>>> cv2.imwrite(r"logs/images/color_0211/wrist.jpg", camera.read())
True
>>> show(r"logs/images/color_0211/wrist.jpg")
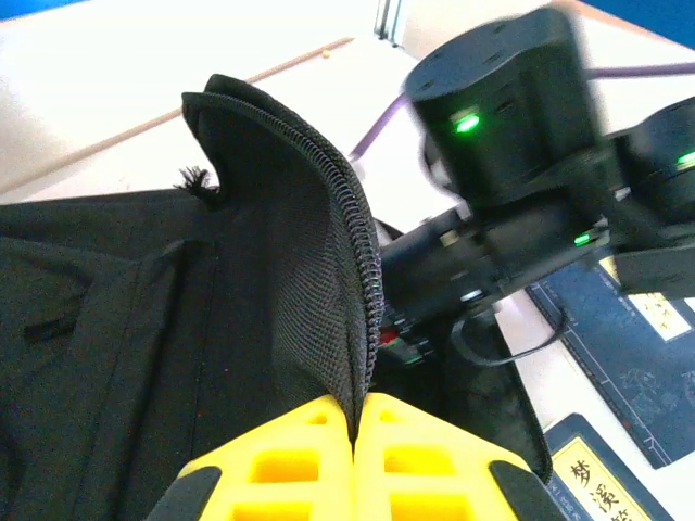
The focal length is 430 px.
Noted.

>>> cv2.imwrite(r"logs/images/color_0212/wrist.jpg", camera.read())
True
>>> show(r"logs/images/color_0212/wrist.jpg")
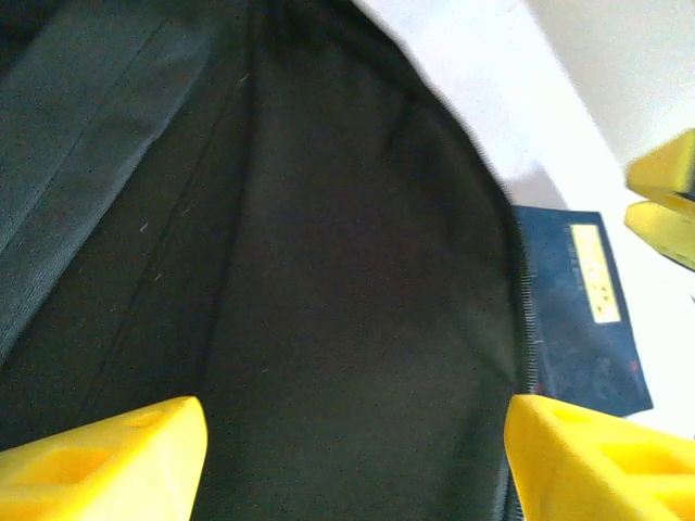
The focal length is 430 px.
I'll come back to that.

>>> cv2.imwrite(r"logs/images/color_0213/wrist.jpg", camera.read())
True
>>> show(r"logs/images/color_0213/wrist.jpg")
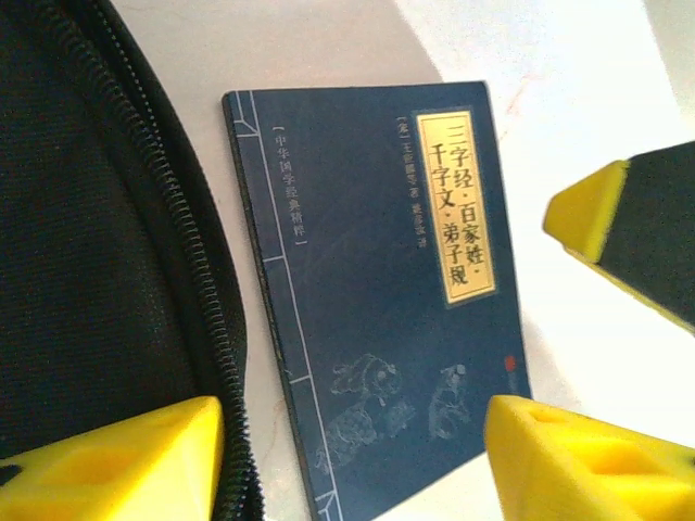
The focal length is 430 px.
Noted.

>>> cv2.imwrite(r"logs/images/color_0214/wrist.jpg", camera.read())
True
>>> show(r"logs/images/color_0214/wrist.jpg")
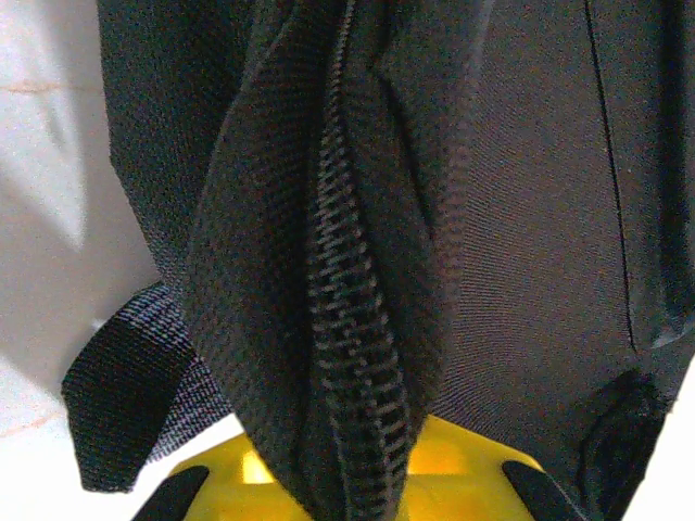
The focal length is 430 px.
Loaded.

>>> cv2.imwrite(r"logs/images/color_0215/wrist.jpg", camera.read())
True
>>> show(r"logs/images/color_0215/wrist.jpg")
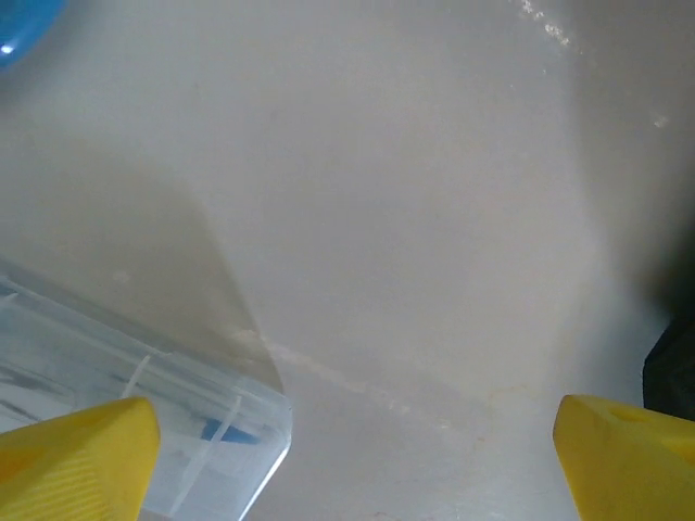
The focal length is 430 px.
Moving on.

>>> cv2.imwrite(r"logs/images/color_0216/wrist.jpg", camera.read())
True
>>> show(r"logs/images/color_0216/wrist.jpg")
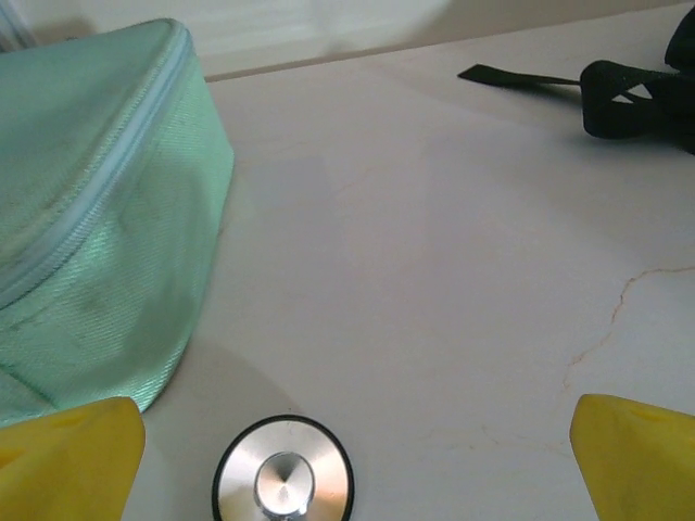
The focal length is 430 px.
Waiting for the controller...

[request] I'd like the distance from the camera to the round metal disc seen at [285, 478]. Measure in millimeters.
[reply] Approximately 141 millimetres
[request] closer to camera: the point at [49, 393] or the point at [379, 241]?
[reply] The point at [49, 393]
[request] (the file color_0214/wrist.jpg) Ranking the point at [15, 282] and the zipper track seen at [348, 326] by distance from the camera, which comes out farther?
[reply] The point at [15, 282]
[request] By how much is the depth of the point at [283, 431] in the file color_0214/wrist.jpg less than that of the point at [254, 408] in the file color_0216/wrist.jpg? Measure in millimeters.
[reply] 110 millimetres
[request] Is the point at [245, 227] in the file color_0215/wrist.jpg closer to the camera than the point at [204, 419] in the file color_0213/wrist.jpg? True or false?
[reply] False
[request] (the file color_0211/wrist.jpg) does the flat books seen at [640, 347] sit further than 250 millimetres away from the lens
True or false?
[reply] True
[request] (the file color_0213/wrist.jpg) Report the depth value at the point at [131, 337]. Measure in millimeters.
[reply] Approximately 126 millimetres
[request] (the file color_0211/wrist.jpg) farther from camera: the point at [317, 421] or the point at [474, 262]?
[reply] The point at [474, 262]
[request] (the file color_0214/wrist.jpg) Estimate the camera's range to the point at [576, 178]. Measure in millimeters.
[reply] Approximately 200 millimetres
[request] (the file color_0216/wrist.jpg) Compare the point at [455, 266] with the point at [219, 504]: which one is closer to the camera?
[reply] The point at [219, 504]
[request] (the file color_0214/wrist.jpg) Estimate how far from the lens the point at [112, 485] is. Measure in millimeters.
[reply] Approximately 103 millimetres
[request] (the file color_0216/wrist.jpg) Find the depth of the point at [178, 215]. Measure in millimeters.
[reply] Approximately 194 millimetres
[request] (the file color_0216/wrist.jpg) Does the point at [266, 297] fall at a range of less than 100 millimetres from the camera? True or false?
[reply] False
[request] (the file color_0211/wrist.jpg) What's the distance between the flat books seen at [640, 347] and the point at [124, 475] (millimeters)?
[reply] Approximately 415 millimetres
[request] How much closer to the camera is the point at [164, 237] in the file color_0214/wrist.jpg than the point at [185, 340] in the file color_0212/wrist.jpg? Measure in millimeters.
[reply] 63 millimetres
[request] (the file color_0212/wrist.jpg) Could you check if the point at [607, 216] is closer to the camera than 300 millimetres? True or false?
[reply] False
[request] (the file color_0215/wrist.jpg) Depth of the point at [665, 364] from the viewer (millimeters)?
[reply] Approximately 135 millimetres
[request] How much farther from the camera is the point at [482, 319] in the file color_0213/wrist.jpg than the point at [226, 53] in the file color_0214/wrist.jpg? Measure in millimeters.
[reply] 129 millimetres
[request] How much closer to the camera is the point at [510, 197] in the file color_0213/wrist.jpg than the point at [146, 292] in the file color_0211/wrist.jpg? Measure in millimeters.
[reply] 56 millimetres
